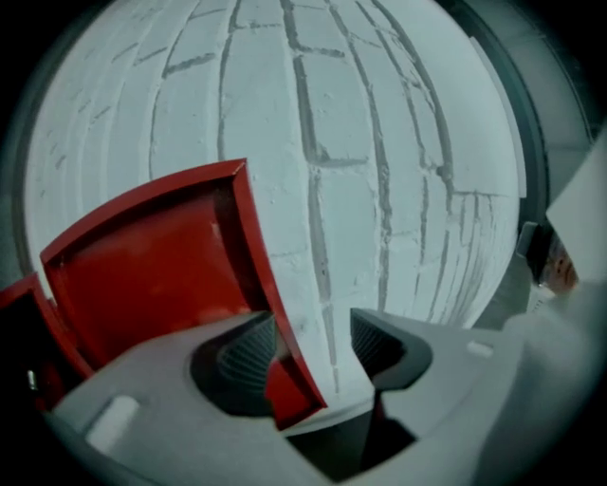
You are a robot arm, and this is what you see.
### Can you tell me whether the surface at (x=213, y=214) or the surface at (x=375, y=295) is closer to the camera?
The surface at (x=213, y=214).

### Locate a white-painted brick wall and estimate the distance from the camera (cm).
(x=379, y=143), 10.6 cm

